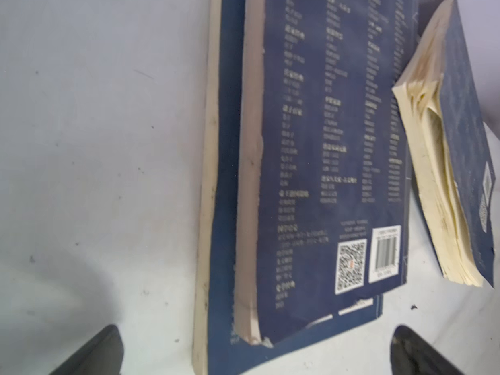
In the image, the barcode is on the right.
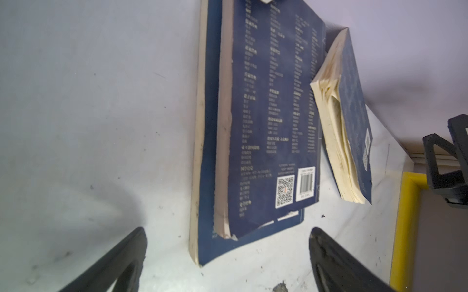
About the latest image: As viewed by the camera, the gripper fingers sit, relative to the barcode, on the left.
